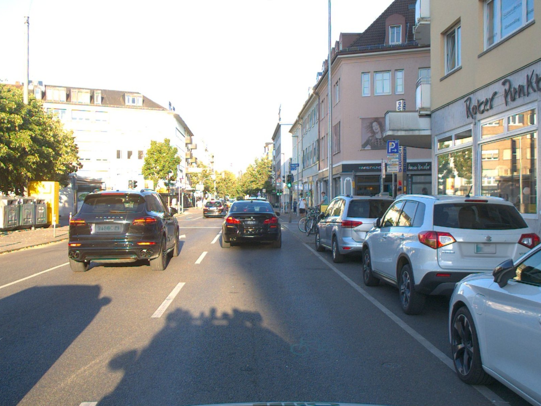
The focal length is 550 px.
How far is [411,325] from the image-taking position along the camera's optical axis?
6.73m

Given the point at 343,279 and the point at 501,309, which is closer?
the point at 501,309

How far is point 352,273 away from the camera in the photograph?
11466 millimetres

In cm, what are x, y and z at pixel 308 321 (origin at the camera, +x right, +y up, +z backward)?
(48, -146, -704)

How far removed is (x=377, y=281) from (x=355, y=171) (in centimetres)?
2706

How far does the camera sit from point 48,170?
101 ft

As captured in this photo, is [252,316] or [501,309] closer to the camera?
[501,309]

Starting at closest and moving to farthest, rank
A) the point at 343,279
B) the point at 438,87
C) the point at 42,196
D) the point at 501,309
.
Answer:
the point at 501,309 < the point at 343,279 < the point at 438,87 < the point at 42,196

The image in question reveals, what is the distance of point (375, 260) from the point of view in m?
9.54

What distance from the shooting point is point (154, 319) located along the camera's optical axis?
6.97 m

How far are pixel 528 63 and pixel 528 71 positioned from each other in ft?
0.63

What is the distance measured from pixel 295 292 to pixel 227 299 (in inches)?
50.7

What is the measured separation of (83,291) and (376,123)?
31.2 meters

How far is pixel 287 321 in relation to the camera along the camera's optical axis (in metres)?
7.00

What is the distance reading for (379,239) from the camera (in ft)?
30.3

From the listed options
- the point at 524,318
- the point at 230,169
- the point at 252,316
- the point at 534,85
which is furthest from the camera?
the point at 230,169

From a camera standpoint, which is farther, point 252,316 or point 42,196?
point 42,196

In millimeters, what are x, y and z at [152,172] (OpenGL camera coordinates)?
(-11779, 2897, -54506)

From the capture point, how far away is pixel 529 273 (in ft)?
13.1

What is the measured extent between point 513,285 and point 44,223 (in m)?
28.2

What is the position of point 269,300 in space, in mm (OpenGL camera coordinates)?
(-9, -1409, -8312)

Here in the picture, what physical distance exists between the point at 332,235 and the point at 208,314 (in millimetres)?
7563

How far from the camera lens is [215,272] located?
1154cm
